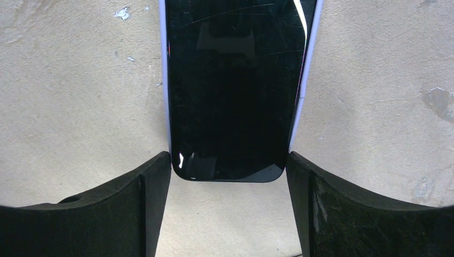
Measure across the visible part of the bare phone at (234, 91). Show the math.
True span ≈ 7.7 cm
Edge pixels: (164, 91), (304, 91)
Apparent span = 304 - 164 = 140 px
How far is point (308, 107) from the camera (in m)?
0.146
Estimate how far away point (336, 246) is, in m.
0.079
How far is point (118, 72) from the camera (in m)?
0.133
